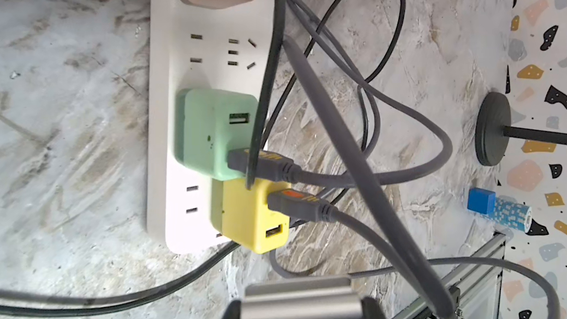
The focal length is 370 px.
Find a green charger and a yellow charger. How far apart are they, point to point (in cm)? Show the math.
Green charger: at (214, 114), depth: about 17.9 cm
Yellow charger: at (254, 225), depth: about 20.0 cm
Difference across the image: about 5.9 cm
Depth difference = 20.0 - 17.9 = 2.1 cm
Straight-line distance = sqrt(difference across the image^2 + depth difference^2) = sqrt(5.9^2 + 2.1^2) = 6.3 cm
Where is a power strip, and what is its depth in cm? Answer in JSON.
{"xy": [207, 46], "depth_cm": 21.9}
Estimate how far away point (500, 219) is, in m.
0.61
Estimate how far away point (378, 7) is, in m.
0.38
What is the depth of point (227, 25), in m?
0.23
